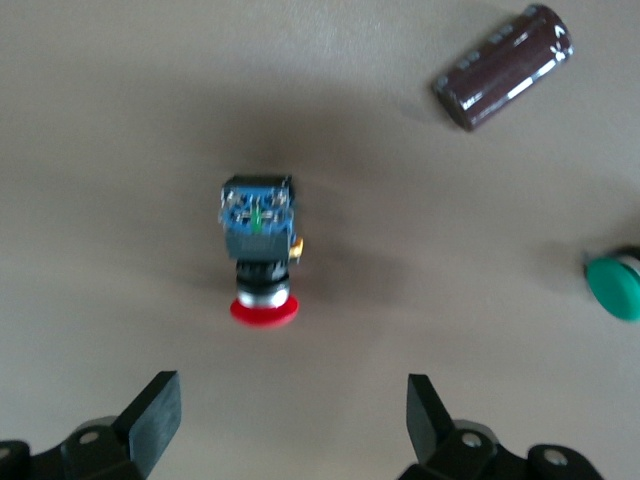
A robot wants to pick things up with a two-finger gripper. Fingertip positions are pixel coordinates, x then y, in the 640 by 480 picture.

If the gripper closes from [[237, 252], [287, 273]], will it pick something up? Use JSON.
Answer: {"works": false, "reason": "too_narrow"}

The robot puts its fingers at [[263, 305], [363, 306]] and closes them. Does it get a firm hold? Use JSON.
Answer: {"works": false, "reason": "finger_hits_object"}

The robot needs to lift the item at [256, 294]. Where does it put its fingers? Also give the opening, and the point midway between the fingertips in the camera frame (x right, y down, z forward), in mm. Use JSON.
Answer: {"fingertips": [[214, 244], [321, 247]], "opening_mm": 61, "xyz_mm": [-31, 2, 220]}

